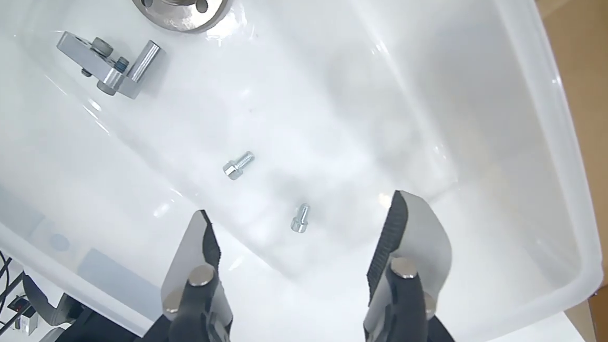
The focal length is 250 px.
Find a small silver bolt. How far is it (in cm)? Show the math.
Location: (233, 167)
Endpoints: (227, 175), (250, 152)
Span in the image = √((250 − 227)² + (175 − 152)²) = 33 px
Physical span ≈ 2.4 cm
Depth = focal length × physical span / span in the image = 250 × 2.4 / 33 = 18.2 cm
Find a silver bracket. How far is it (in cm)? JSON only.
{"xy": [114, 77], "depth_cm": 13.5}
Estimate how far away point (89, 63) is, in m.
0.13
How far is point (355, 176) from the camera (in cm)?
18.8
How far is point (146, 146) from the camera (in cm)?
17.8
